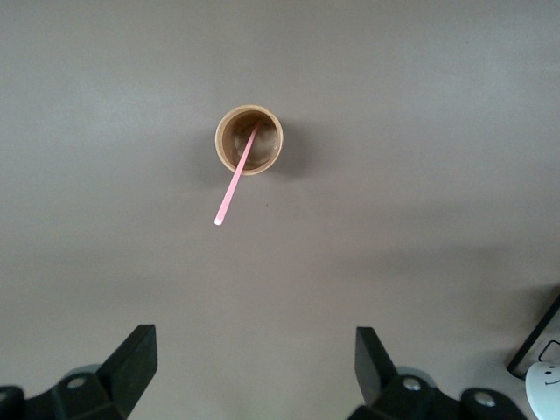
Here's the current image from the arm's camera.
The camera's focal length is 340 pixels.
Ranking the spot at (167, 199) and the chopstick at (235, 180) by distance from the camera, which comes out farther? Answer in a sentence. My answer is the spot at (167, 199).
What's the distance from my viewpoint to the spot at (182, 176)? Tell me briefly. 53.6 centimetres, roughly.
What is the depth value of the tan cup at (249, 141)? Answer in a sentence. It's 45.3 centimetres away.
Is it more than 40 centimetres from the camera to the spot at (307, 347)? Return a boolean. true
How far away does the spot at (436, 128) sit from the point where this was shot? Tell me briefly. 51.8 centimetres.
